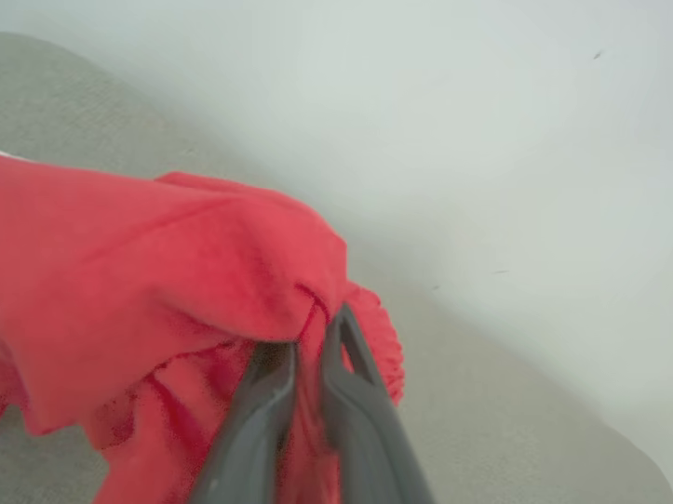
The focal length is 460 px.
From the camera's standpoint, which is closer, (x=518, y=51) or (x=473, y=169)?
(x=518, y=51)

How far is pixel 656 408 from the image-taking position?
86.7 centimetres

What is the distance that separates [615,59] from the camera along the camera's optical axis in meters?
0.47

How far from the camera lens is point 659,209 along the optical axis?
0.57 metres

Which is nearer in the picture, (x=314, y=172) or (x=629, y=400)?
(x=314, y=172)

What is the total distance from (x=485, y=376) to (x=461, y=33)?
1.217 ft

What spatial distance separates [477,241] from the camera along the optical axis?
0.63 metres

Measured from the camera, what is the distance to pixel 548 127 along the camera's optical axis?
51.6cm

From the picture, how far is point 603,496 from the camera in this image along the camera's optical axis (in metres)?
0.54

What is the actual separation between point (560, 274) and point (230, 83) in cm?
50.4

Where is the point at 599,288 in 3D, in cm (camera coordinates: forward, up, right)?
(66.8, -5.4, 37.8)

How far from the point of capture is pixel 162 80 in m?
0.50

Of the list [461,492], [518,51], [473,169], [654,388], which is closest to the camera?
[461,492]

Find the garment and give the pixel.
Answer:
(98, 294)

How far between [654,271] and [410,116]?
415 mm

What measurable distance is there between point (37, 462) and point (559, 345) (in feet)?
2.49

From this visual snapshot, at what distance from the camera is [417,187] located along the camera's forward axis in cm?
57.7

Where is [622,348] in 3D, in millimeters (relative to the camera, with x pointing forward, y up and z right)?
(755, -160, 471)
